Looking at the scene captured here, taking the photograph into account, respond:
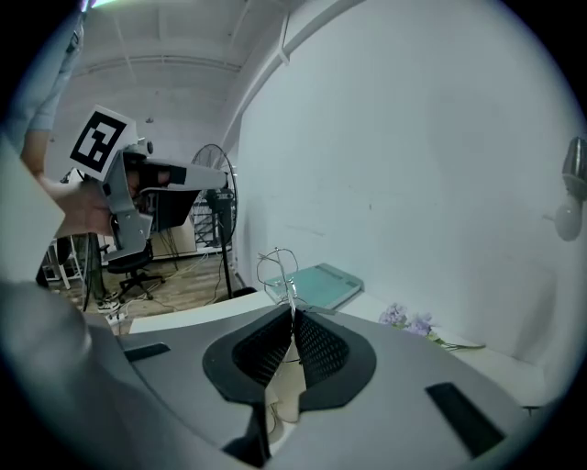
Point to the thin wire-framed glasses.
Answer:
(277, 269)

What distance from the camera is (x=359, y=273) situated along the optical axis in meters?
0.398

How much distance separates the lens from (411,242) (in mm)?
275

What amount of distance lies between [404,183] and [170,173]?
0.439 m

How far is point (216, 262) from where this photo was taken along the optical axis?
2284mm

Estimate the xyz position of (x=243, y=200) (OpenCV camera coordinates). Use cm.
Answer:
(-50.2, -34.7, 132.3)

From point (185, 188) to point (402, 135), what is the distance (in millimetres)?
464

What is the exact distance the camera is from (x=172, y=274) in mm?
1690

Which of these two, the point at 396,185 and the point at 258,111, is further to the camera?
the point at 258,111

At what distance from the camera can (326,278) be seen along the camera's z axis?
0.401m

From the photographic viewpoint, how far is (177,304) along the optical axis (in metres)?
1.198

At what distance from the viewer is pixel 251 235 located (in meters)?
1.165

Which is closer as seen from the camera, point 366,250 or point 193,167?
point 193,167

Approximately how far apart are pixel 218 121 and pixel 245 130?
2.793 m

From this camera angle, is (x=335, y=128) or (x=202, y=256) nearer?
(x=335, y=128)

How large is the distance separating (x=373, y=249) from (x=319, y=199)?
10.45 inches

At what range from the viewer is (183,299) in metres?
1.290

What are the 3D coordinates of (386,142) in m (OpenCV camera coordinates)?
(0.250, -0.248, 0.290)
